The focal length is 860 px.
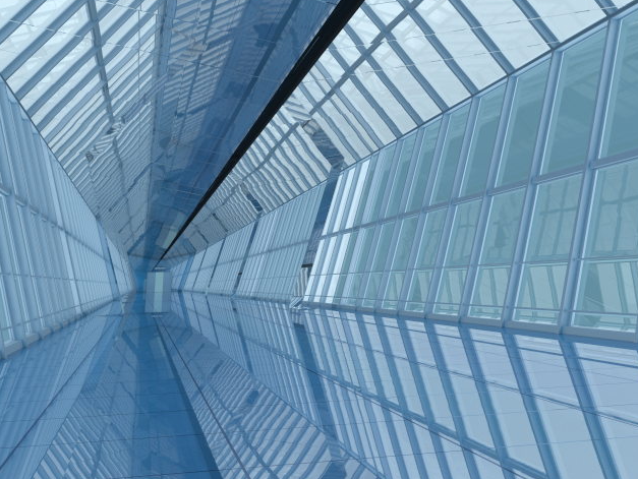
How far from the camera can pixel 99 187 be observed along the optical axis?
33.9m

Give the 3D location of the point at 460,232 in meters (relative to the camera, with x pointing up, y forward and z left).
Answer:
(0.27, 34.16, -5.44)

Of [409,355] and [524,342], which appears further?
[524,342]

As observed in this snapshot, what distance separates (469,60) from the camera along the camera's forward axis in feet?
45.6

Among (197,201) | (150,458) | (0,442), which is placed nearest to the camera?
(150,458)

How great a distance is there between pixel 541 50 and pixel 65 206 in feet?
50.3

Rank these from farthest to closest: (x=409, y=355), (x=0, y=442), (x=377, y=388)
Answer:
(x=409, y=355)
(x=377, y=388)
(x=0, y=442)

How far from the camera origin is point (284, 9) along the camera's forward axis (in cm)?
947

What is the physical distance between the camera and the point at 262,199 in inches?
1499

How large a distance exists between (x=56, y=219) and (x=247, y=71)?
1145 centimetres

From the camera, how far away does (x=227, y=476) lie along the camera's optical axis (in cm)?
396

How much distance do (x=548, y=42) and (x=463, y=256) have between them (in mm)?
20386

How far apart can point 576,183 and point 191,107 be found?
24.1 metres

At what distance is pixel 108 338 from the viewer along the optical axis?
14342 millimetres

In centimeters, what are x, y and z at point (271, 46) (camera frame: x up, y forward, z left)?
(244, 1104, 64)

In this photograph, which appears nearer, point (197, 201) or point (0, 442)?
point (0, 442)

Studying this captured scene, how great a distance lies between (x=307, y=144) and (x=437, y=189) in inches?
625

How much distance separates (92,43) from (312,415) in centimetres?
866

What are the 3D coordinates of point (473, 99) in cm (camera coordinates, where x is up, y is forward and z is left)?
(292, 1837, -331)

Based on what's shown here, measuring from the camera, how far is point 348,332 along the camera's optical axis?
14.0 metres

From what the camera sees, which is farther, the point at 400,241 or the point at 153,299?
the point at 153,299

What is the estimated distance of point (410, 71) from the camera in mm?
13829

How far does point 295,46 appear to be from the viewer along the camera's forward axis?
10836 mm
